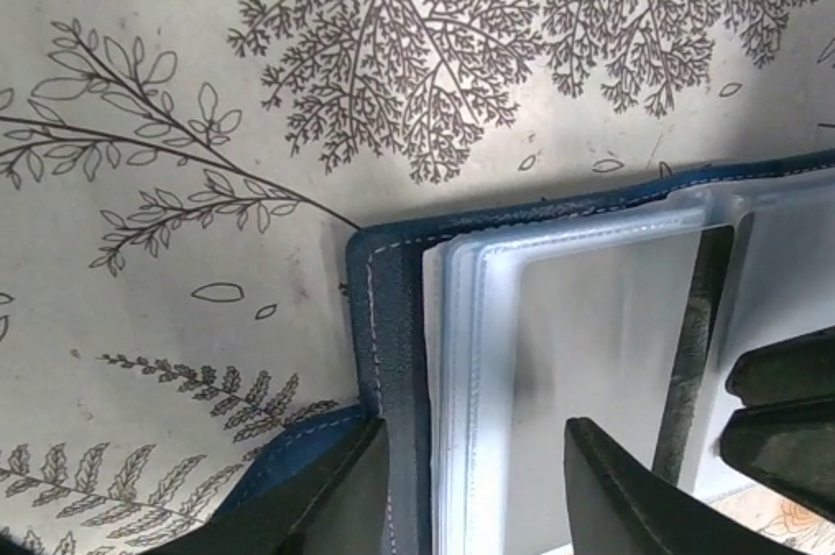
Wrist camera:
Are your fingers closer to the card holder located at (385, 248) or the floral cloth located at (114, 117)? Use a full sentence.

Of the floral cloth located at (114, 117) and the card holder located at (385, 248), the fingertips are closer to the card holder.

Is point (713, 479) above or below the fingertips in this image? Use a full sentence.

In the image, point (713, 479) is below the fingertips.

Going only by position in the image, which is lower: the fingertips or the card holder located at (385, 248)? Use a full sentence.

In the image, the fingertips appear lower than the card holder located at (385, 248).

